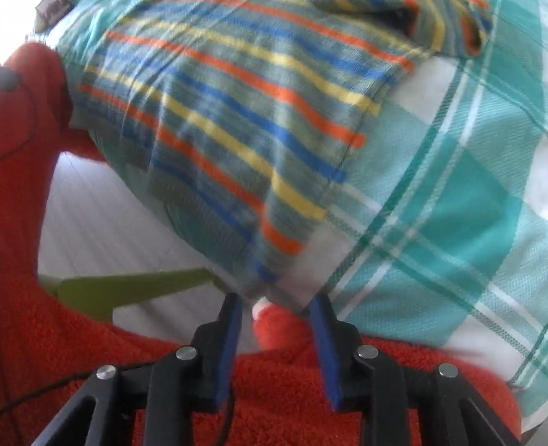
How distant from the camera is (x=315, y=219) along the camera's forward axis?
14.9 centimetres

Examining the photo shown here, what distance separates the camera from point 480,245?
0.123 m

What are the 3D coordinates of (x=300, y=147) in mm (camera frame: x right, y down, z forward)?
(15, -43, 150)

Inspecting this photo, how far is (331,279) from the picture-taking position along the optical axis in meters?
0.149

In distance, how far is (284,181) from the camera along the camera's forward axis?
15.1 centimetres

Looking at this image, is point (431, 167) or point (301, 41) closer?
point (431, 167)

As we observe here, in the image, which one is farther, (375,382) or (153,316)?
(153,316)

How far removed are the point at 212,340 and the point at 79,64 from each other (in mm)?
373

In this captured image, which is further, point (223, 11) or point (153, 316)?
point (153, 316)

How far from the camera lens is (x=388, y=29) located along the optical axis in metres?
0.159

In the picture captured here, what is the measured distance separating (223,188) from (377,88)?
0.119 m

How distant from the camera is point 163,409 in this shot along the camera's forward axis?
5.1 centimetres

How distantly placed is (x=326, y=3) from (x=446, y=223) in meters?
0.195

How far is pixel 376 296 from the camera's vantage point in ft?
0.457

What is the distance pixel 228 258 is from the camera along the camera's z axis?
0.176 meters

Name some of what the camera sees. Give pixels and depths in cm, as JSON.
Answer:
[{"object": "cover", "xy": [491, 193], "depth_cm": 12.5}, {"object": "sweater", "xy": [236, 105], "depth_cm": 16.5}]

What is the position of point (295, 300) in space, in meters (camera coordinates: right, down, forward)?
(0.013, 0.048, 0.163)

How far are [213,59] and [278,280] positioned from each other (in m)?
0.168
